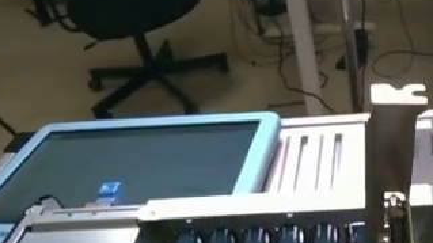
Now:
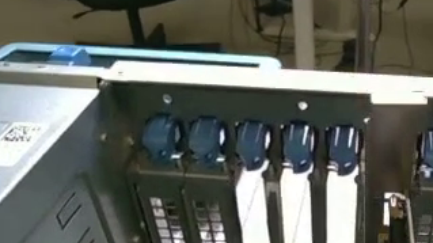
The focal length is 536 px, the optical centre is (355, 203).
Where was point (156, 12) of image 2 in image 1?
[161, 32]
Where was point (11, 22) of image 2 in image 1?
[25, 57]
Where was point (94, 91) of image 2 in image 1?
[136, 230]
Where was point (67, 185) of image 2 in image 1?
out of view
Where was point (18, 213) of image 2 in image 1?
out of view
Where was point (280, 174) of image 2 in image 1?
out of view
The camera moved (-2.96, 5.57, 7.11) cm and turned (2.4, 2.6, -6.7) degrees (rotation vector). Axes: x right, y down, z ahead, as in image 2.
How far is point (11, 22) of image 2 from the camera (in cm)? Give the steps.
In image 1: (25, 57)
Lens distortion: too large to triangulate
Depth by eye ≈ 274.2 cm
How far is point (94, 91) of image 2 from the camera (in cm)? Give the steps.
In image 1: (136, 230)
Lens distortion: small
Corrected for the turn = (136, 230) rotated by (-2.4, -2.6, 6.7) degrees = (104, 226)
Shift in y = 226 − 91 = 135 px
Pixels from centre = 226 − 203 = 23 px
Depth = (focal length × move down − pixels from centre × move ahead) ÷ shift = (536 × 5.57 − 23 × 7.11) ÷ 135 = (2985.52 − 163.53) ÷ 135 = 2821.99 ÷ 135 = 20.9 cm
